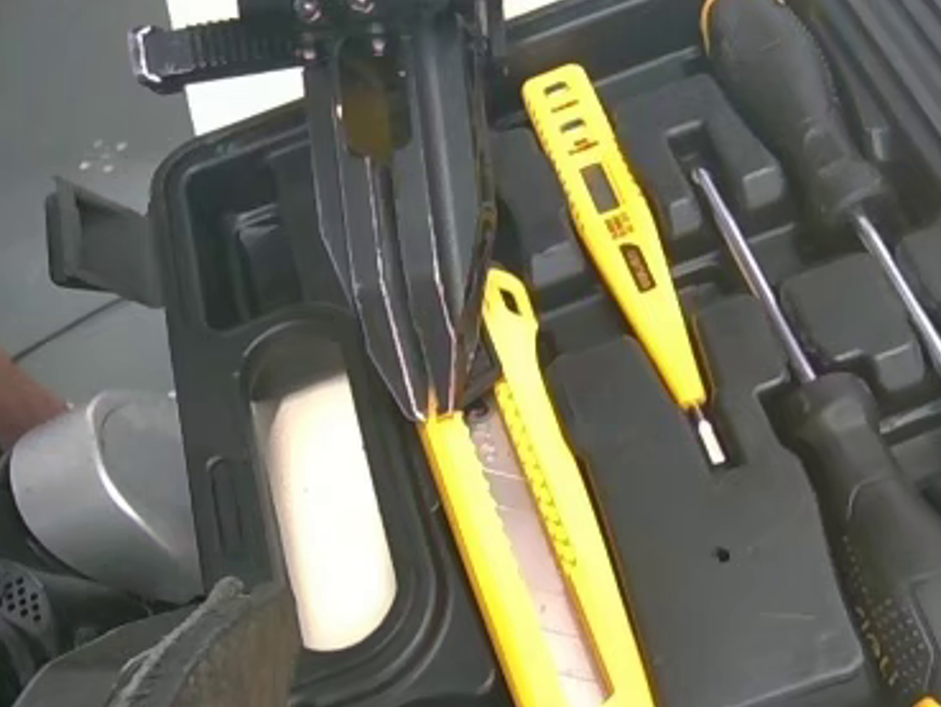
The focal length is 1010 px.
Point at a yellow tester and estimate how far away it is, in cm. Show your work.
Location: (618, 225)
Edge pixels: (603, 280), (665, 252)
Size in the image = √((665 - 603)² + (280 - 252)²) = 68 px
Real size ≈ 1.6 cm
Distance = focal length · real size / size in the image = 1010 · 1.6 / 68 = 23.8 cm
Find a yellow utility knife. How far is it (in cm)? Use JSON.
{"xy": [539, 636], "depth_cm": 19.7}
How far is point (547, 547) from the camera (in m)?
0.21
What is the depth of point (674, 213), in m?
0.24
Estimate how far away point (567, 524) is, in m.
0.20
